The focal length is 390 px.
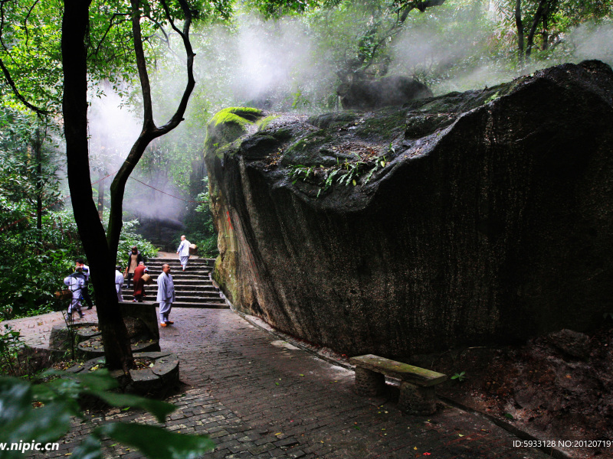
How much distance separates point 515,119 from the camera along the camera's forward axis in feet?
17.0

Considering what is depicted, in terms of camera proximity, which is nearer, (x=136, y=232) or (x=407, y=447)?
(x=407, y=447)

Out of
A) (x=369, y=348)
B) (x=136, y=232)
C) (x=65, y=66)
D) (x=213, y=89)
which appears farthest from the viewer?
(x=136, y=232)

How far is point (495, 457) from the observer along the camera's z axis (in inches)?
170

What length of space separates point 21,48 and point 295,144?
6.23 m

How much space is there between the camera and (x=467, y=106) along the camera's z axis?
20.1 feet

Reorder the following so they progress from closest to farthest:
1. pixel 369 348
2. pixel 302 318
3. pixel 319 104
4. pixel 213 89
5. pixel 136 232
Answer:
pixel 369 348
pixel 302 318
pixel 319 104
pixel 213 89
pixel 136 232

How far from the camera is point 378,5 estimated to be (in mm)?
11745

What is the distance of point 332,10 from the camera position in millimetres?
13317

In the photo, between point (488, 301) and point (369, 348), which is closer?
point (488, 301)

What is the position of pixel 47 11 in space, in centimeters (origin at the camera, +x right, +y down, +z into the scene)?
(-564, -475, 825)

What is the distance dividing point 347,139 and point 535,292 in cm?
432

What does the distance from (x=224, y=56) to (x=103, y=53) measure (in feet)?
39.6

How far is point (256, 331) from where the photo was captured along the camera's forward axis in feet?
33.7

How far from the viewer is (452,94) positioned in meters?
7.38

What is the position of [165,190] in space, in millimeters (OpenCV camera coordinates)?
(-9956, -2736, 27210)

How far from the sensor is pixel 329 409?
541 cm

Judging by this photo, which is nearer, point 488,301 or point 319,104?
point 488,301

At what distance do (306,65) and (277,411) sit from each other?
1208 cm

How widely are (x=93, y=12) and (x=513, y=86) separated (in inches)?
315

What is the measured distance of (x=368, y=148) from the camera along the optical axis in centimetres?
736

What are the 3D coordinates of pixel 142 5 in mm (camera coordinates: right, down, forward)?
(-2893, -3938, 6749)

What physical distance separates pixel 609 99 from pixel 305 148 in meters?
4.92
